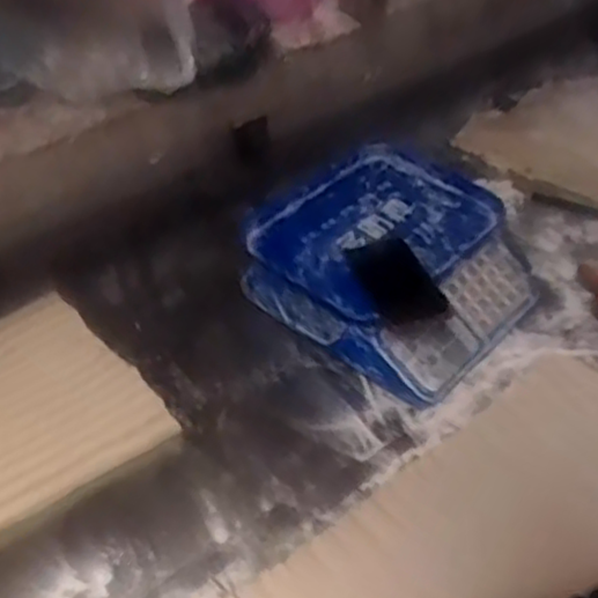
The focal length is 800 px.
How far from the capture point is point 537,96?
1328 millimetres

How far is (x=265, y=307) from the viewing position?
104.3 centimetres

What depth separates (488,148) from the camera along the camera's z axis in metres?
1.346

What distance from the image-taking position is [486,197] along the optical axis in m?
1.096

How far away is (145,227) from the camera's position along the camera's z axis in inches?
48.73

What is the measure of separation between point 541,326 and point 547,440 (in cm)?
21.8

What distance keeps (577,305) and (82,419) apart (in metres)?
0.673

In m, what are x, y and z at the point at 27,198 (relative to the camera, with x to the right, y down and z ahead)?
(-0.245, -0.089, 0.777)

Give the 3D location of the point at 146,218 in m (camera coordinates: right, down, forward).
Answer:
(-0.222, -0.116, 1.236)

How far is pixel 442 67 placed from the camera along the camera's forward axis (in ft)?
4.890

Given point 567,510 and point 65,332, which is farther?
point 65,332

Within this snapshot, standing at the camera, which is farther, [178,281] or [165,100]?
[178,281]

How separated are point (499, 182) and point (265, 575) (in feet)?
2.602

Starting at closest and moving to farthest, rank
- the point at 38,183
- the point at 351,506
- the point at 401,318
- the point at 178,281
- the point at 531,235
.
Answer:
the point at 38,183, the point at 351,506, the point at 401,318, the point at 178,281, the point at 531,235

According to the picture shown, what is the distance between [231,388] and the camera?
38.36 inches

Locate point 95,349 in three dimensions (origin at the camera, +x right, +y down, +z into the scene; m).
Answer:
(-0.239, 0.063, 0.981)

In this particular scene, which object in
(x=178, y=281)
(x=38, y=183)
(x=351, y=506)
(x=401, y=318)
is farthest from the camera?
(x=178, y=281)

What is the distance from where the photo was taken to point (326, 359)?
1006mm

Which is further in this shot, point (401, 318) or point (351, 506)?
point (401, 318)

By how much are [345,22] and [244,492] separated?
21.05 inches

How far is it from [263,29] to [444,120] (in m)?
0.818

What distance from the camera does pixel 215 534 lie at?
0.831 metres

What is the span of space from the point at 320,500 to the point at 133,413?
0.761 ft
